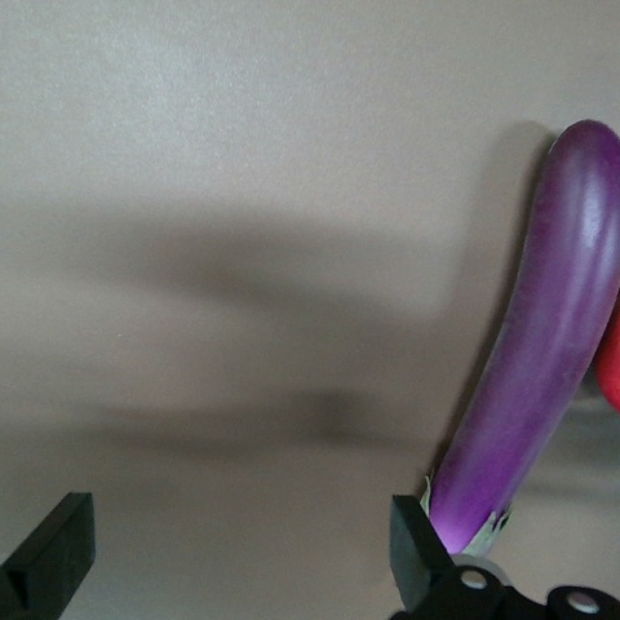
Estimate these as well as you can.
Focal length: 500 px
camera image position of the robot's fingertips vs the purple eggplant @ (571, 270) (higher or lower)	Lower.
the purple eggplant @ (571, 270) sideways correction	Right: 13.2 centimeters.
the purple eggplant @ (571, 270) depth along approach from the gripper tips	4.8 centimeters.
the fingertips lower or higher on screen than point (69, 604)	Higher.
